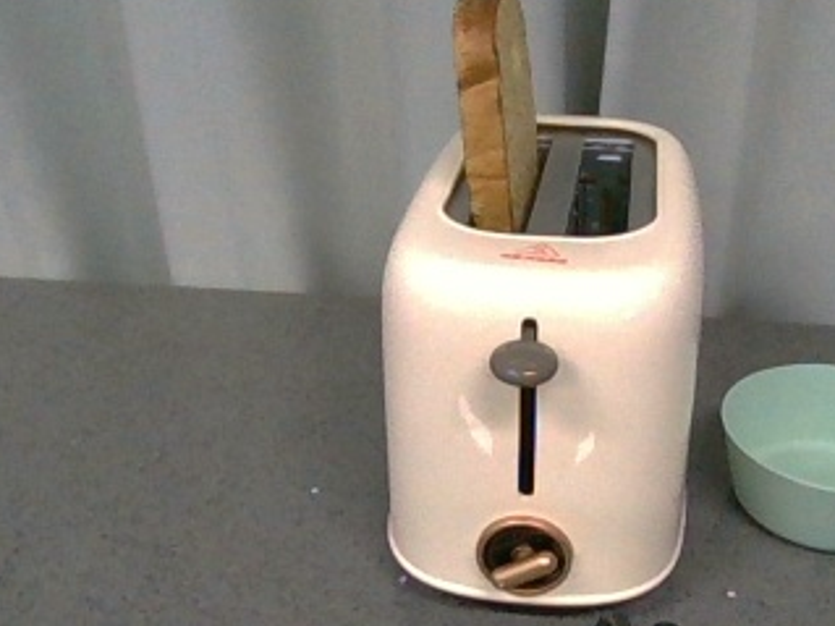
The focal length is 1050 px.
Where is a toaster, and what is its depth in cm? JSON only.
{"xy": [540, 344], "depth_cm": 37.0}
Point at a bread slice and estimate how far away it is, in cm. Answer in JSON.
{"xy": [493, 56], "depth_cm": 41.1}
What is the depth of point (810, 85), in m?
0.64
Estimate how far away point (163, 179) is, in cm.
70.4
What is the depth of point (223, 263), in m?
0.73
